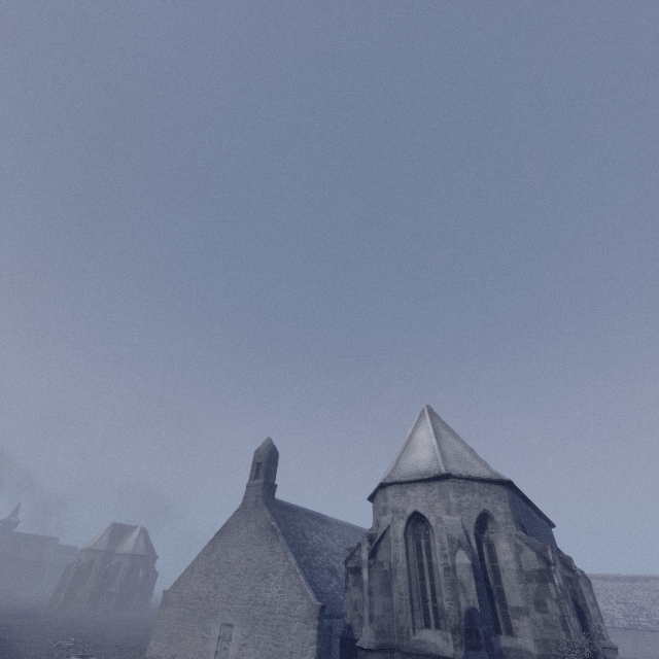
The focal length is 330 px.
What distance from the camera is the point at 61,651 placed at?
20.6 m

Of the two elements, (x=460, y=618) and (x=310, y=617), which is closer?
(x=460, y=618)

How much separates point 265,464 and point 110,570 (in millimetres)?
54510

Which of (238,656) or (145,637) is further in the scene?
(145,637)

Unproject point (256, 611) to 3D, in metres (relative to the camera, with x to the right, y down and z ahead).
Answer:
(-4.04, 15.68, 18.34)

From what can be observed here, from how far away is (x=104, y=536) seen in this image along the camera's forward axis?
59.1 metres

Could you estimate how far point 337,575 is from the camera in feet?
68.7

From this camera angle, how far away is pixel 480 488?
522 inches

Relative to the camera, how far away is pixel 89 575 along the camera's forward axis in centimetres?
5494

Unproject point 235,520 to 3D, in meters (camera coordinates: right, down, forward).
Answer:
(-6.59, 13.36, 23.05)

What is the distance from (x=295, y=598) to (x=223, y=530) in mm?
8073

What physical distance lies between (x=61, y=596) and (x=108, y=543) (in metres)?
8.34

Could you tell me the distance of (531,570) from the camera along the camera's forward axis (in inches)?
456

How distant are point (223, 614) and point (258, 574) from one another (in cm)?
323

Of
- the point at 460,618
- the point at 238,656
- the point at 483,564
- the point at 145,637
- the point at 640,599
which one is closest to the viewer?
the point at 460,618

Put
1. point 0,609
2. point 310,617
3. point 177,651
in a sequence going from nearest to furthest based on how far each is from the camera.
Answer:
point 310,617, point 177,651, point 0,609

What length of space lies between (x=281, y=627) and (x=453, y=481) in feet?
40.7

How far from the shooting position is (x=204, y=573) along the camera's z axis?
72.2 feet

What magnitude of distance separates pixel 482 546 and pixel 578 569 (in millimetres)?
11012

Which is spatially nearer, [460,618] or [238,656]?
[460,618]

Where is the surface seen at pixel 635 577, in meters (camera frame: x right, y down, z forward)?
(46.02, 37.20, 49.50)

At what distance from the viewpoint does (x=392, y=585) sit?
481 inches

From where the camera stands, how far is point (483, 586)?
1120 centimetres
